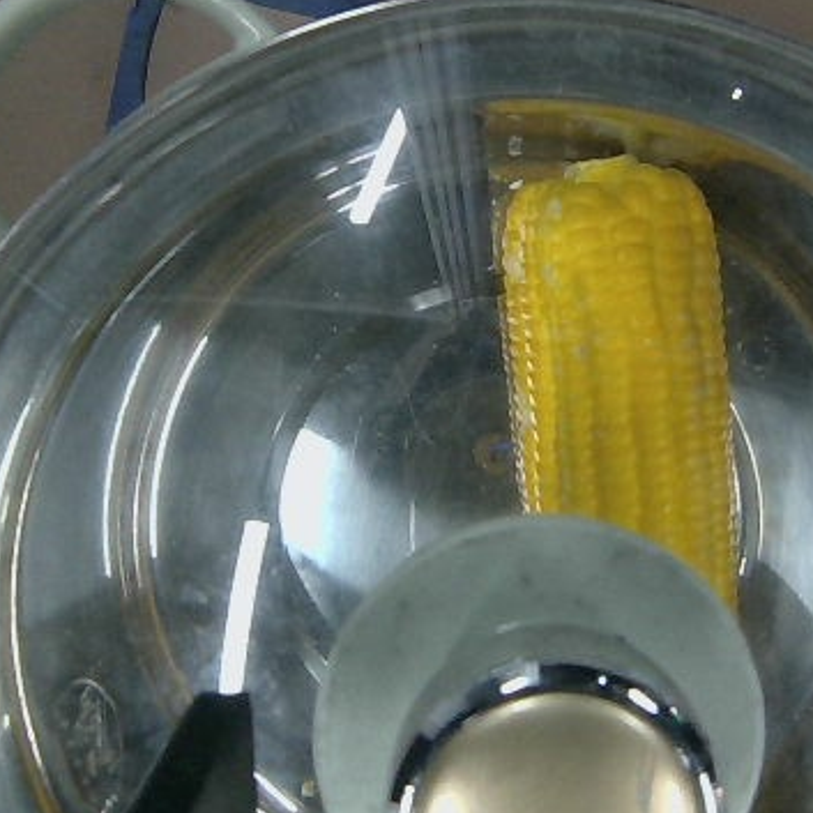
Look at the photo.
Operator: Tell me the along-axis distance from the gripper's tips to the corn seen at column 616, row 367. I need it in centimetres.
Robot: Roughly 7.6 centimeters
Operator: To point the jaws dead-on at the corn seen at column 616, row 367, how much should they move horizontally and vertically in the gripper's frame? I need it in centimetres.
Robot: 1.5 centimeters right; 3.9 centimeters up
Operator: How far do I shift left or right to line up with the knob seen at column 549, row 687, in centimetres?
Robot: 0.5 centimeters left
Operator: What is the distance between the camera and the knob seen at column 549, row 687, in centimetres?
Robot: Roughly 13.4 centimeters
